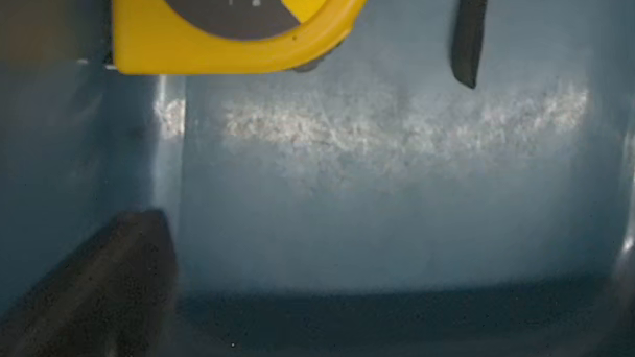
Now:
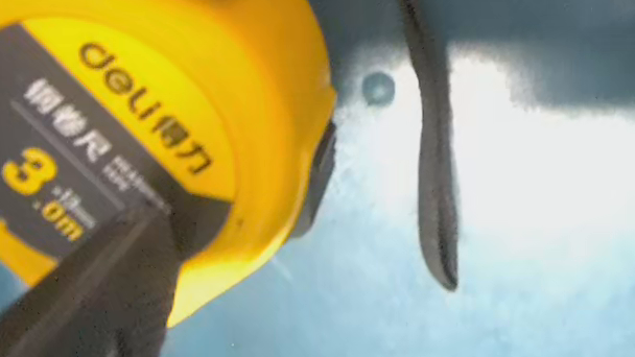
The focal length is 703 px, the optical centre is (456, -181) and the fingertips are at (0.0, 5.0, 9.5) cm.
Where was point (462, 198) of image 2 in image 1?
[478, 33]
